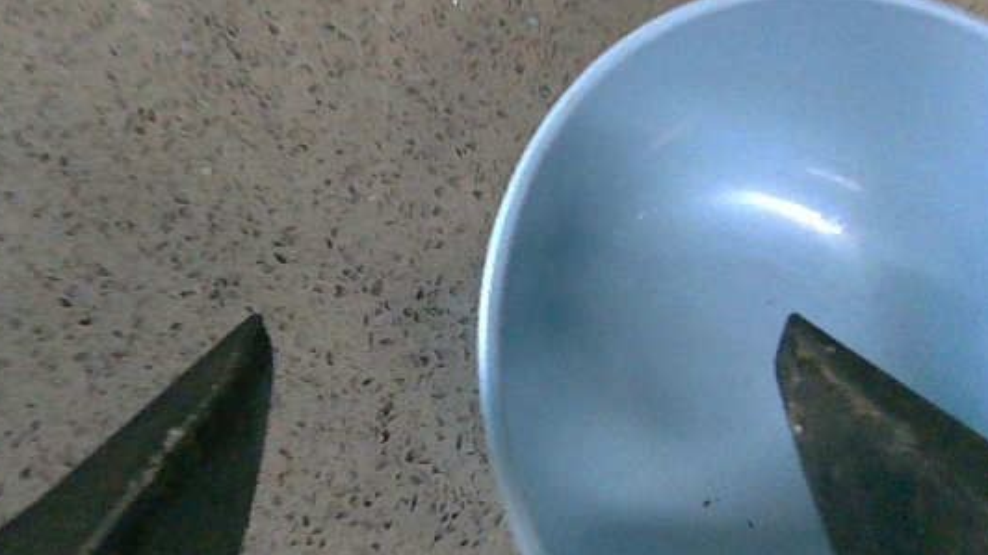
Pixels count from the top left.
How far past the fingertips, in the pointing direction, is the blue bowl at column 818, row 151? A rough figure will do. About 0.06m
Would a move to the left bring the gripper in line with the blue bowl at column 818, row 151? No
